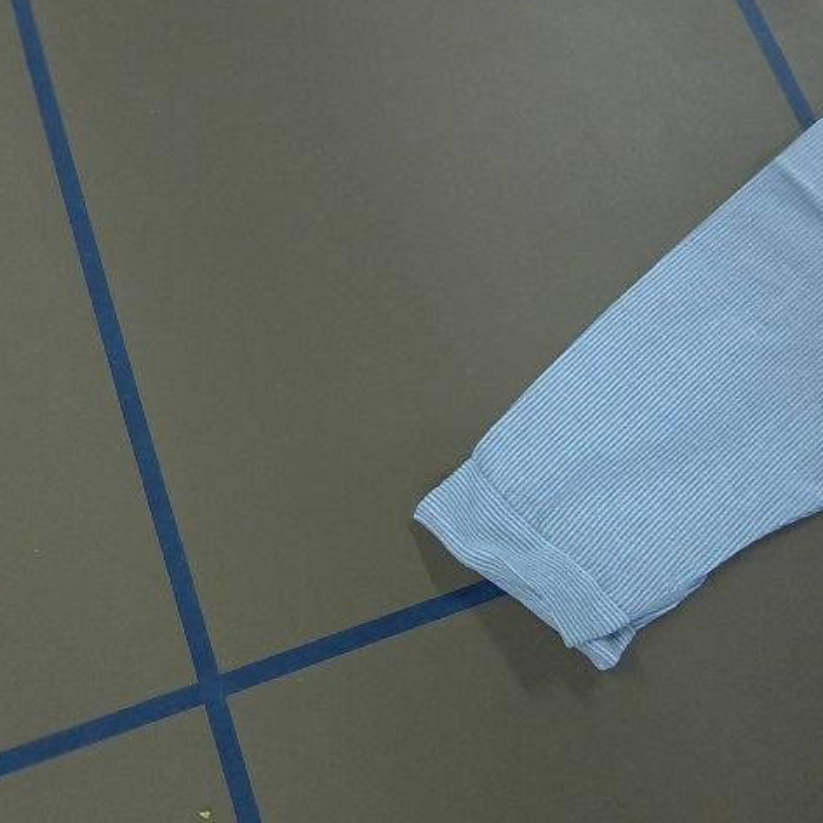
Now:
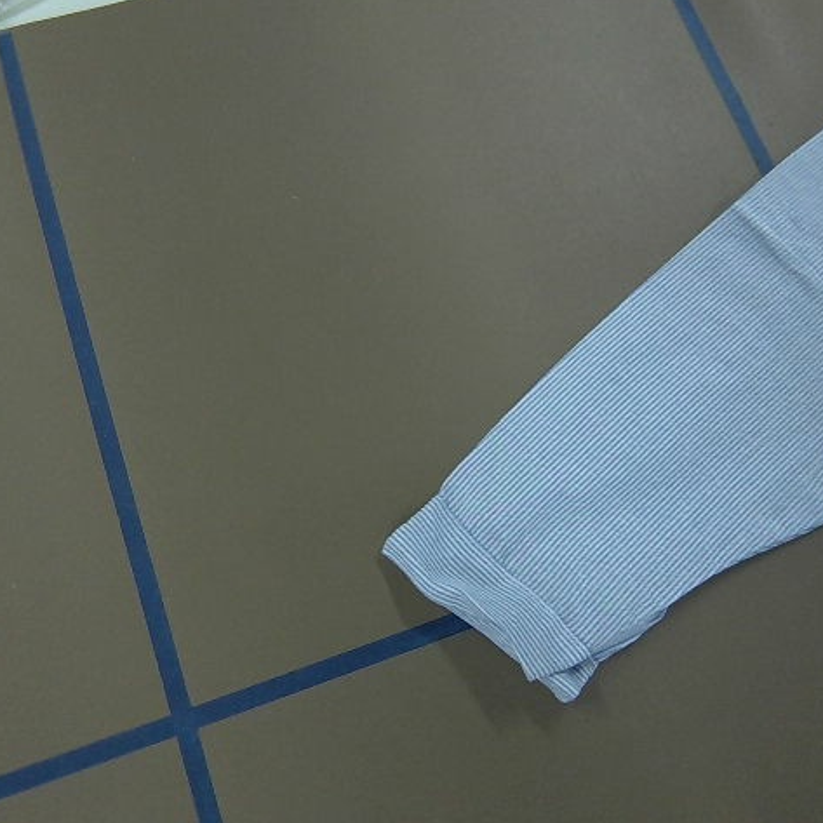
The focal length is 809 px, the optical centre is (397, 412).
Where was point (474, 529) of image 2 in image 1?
[508, 494]
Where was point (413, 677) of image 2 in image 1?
[446, 645]
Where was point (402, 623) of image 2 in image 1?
[434, 590]
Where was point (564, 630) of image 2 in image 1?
[603, 596]
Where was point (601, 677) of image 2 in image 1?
[639, 644]
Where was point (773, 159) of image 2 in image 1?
[815, 113]
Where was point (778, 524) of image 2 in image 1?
[821, 489]
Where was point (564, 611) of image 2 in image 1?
[602, 577]
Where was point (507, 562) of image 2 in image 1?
[542, 527]
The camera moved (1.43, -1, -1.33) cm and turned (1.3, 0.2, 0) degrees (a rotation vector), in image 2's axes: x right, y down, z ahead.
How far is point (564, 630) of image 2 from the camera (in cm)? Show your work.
Match in image 1: (603, 596)
Lens distortion: small
Corrected for the turn = (603, 596) rotated by (-1.3, -0.2, 0) degrees = (601, 615)
Disparity in x = 601 − 564 = 37 px
Pixels from centre = 601 − 397 = 204 px
Depth = (focal length × move right − pixels from centre × move ahead) ÷ disparity = (809 × 1.43 − 204 × (-1.33)) ÷ 37 = (1156.87 − (-271.32)) ÷ 37 = 1428.19 ÷ 37 = 38.6 cm
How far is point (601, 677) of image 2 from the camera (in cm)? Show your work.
Match in image 1: (639, 644)
Lens distortion: small
Corrected for the turn = (639, 644) rotated by (-1.3, -0.2, 0) degrees = (638, 664)
Disparity in x = 638 − 601 = 37 px
Pixels from centre = 638 − 397 = 241 px
Depth = (focal length × move right − pixels from centre × move ahead) ÷ disparity = (809 × 1.43 − 241 × (-1.33)) ÷ 37 = (1156.87 − (-320.53)) ÷ 37 = 1477.4 ÷ 37 = 39.9 cm
